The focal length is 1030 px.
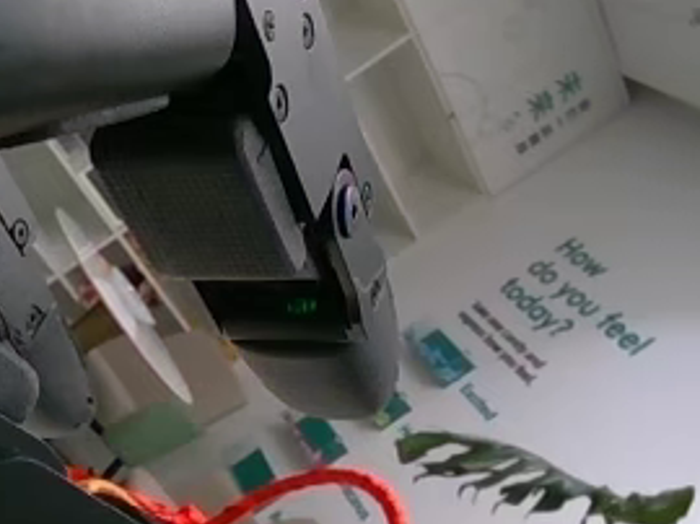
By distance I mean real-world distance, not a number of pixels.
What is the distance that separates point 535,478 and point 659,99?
8.250 feet

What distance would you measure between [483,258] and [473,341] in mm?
408

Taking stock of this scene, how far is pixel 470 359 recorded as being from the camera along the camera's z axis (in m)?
3.715

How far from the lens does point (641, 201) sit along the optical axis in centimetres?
388.6

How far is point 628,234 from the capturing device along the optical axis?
3.797 m

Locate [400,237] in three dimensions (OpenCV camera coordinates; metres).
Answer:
(0.199, -0.097, 4.354)

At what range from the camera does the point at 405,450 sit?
7.489 ft

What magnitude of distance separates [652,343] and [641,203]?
0.659 metres

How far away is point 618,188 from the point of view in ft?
13.084

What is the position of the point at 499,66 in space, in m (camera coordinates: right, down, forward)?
(0.555, -0.740, 4.081)

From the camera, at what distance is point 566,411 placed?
11.108 ft

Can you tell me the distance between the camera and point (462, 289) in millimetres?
3984

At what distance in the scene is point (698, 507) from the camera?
296.5cm

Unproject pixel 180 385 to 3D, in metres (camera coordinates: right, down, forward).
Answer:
(-0.550, 0.399, 3.269)

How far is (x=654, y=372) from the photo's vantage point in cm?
334.2
